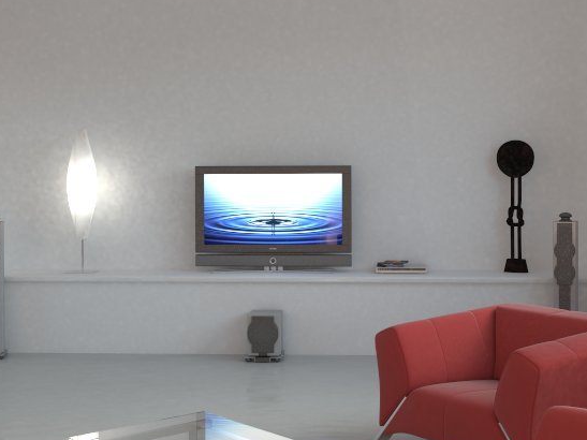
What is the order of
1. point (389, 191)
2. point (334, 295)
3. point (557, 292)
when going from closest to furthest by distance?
point (557, 292), point (334, 295), point (389, 191)

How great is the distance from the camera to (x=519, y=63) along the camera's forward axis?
8.21 metres

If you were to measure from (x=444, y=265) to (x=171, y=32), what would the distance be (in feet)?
10.5

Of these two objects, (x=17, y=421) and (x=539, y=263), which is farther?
(x=539, y=263)

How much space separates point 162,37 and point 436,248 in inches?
121

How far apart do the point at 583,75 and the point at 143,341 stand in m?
4.41

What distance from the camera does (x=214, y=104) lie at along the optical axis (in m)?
8.50

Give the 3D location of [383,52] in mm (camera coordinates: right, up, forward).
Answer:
(796, 1482, 8332)

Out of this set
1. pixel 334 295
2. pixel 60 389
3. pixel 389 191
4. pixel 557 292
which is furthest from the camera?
pixel 389 191

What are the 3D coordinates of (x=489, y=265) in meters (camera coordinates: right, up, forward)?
(1.73, -0.40, 8.31)

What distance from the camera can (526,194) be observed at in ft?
27.1

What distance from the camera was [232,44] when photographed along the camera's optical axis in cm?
846

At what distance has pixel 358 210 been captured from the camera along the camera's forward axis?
8.41 meters

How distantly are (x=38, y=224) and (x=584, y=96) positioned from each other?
500 cm

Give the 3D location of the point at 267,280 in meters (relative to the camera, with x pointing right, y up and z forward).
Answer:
(-0.21, -0.50, 7.86)

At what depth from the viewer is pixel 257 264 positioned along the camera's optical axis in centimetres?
828

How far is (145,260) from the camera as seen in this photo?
340 inches

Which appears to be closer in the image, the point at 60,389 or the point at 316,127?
the point at 60,389

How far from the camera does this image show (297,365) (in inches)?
294

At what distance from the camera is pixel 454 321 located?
5.16 m

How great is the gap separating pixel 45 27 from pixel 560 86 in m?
4.62

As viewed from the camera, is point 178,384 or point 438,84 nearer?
point 178,384

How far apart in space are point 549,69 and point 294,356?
10.9ft
